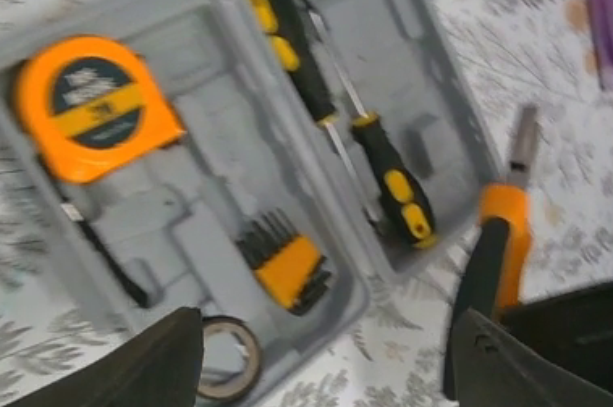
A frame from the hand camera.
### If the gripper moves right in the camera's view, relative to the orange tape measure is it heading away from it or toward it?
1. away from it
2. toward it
1. away from it

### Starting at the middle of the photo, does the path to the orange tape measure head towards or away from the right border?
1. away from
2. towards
1. away from

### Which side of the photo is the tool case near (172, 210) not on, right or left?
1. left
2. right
2. right

